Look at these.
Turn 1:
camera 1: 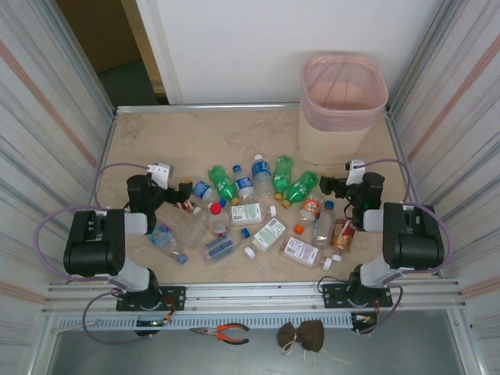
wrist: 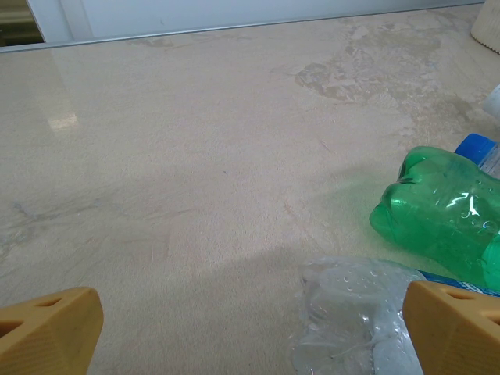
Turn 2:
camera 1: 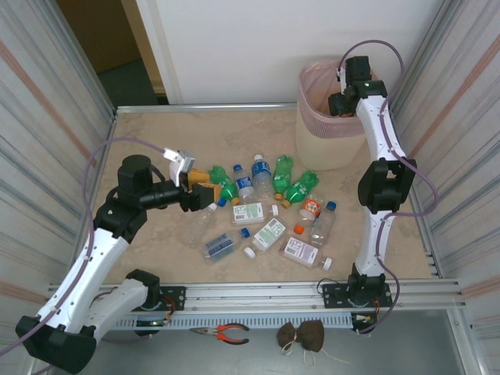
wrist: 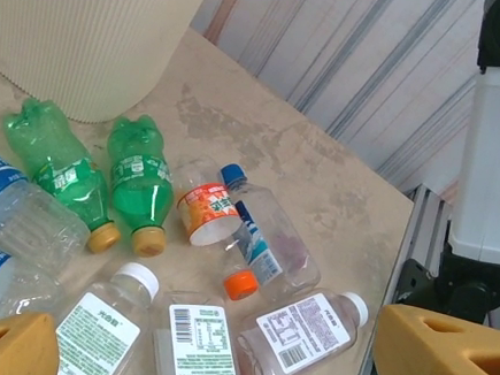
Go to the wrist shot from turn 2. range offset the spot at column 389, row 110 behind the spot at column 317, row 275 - 30.6cm.
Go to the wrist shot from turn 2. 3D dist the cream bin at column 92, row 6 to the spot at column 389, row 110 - 54.6cm.
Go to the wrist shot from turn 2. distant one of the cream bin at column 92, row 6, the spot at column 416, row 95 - The spot at column 416, row 95.
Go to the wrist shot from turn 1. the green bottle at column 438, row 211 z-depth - 15.3cm.
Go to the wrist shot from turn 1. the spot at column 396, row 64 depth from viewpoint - 35.7cm.
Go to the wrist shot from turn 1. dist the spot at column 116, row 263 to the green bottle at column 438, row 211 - 17.6cm.
